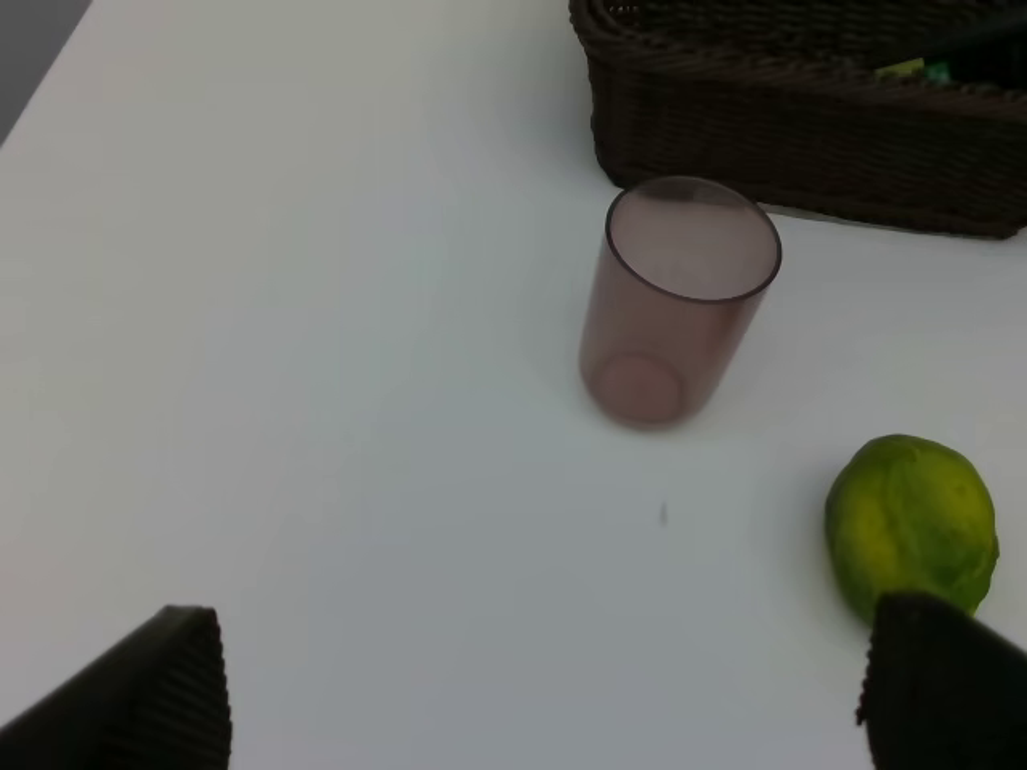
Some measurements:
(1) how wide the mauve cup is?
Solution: 6.3 cm
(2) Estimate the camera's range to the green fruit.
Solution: 36.2 cm
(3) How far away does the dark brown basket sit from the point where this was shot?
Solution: 45.7 cm
